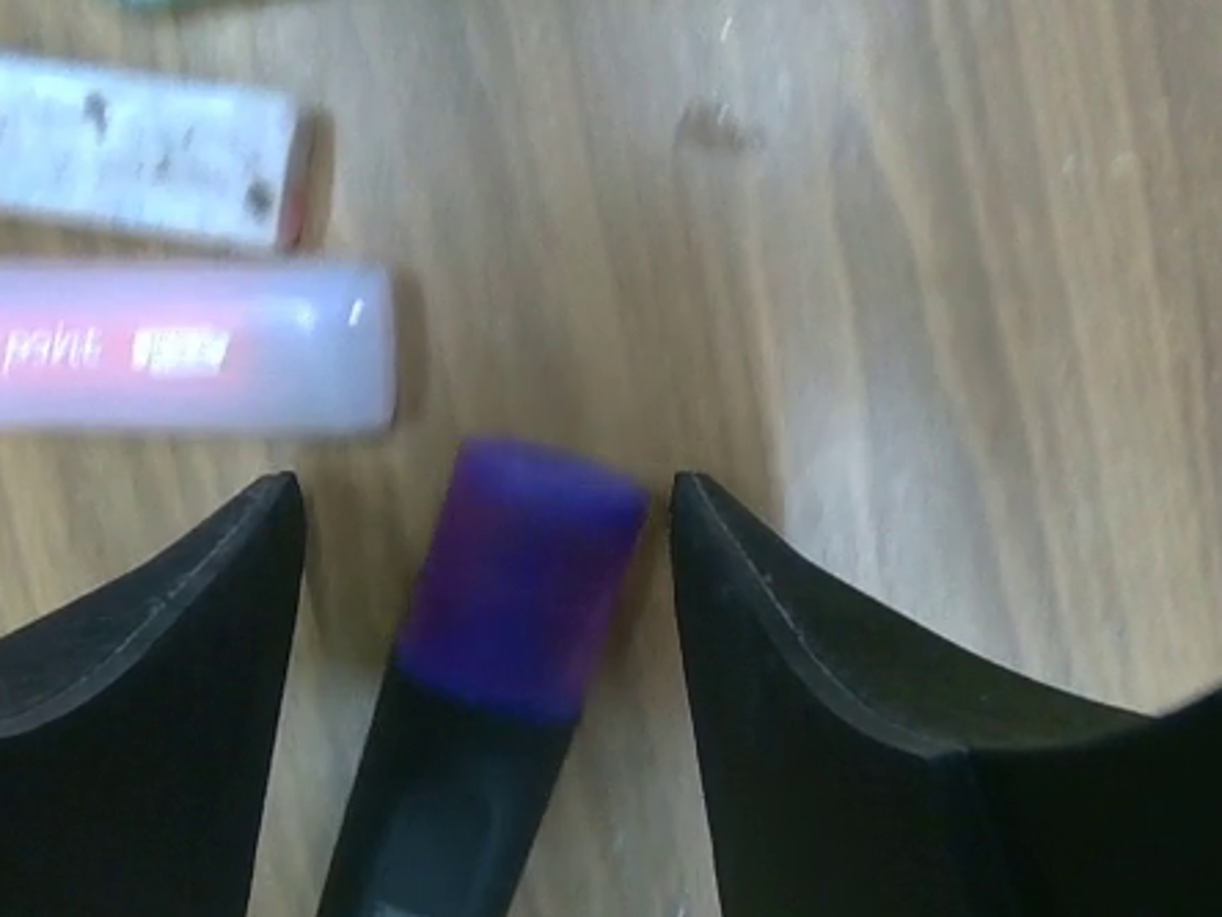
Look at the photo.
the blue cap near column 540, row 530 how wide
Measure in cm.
2.6 centimetres
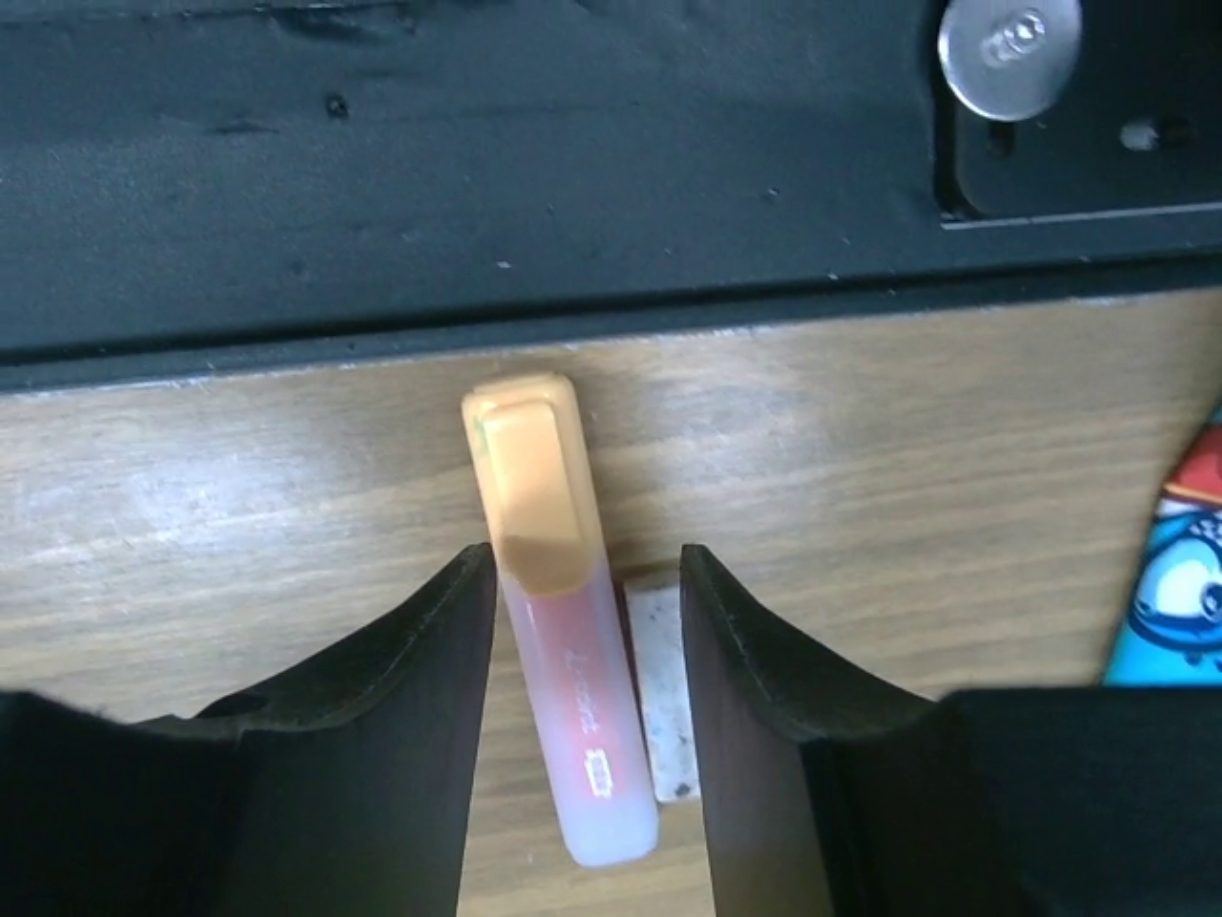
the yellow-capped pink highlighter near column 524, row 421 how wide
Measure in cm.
2.3 centimetres
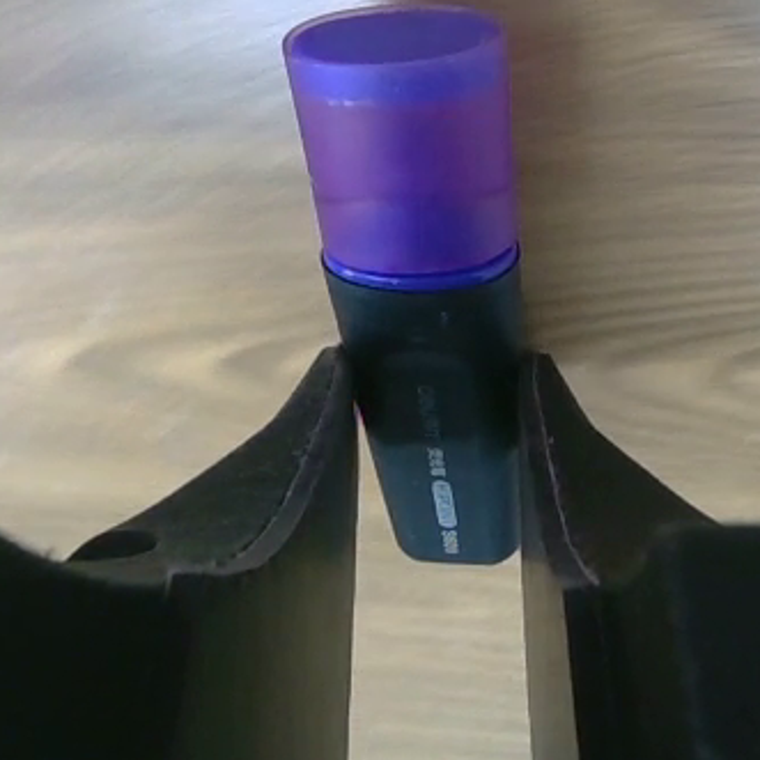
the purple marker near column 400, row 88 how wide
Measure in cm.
2.6 centimetres
